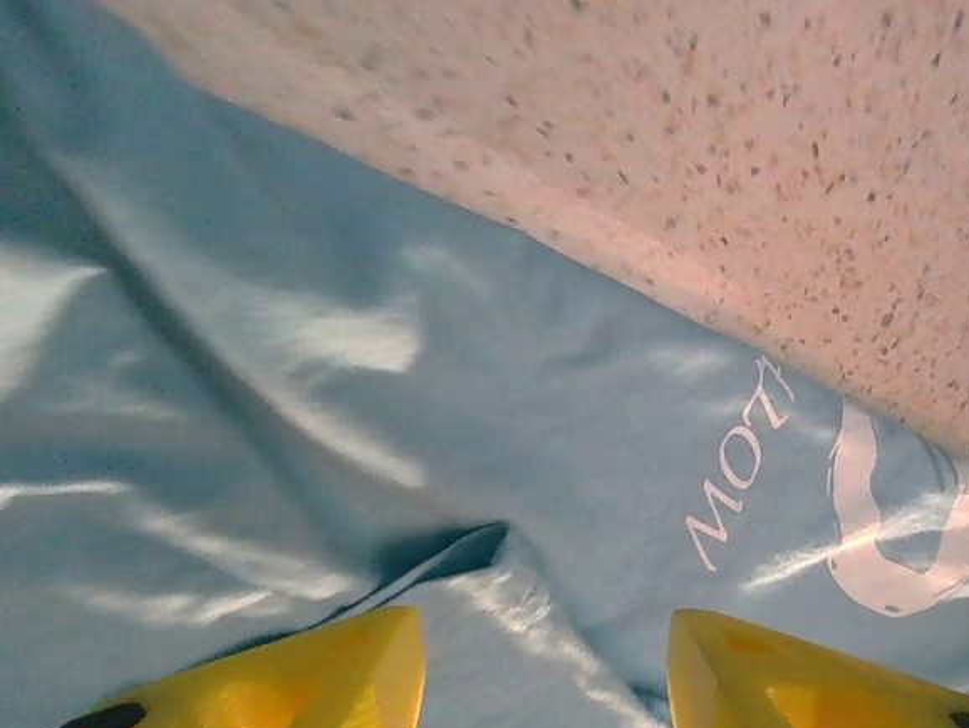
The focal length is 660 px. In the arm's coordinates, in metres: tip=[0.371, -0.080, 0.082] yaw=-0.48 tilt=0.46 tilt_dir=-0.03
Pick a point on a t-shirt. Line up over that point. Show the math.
T-shirt: pixel (418, 418)
Spot straight below the gripper: (435, 484)
Error right in the image ≈ -0.002 m
Error up in the image ≈ 0.016 m
Image right, in the arm's axes = (cos(yaw), sin(yaw)) = (cos(-0.48), sin(-0.48)) = (0.887, -0.462)
Image up, in the arm's axes = (-sin(yaw), cos(yaw)) = (0.462, 0.887)
Move = error right * image right + error up * image up = -0.002 * (0.887, -0.462) + 0.016 * (0.462, 0.887) = (0.006, 0.015) m
Target = tip + move = (0.371, -0.080) + (0.006, 0.015) = (0.377, -0.065) m
Length of the move = sqrt(0.006^2 + 0.015^2) = 0.016 m
Already lined up (within 0.02 m)? 0.016 < 0.02, so yes
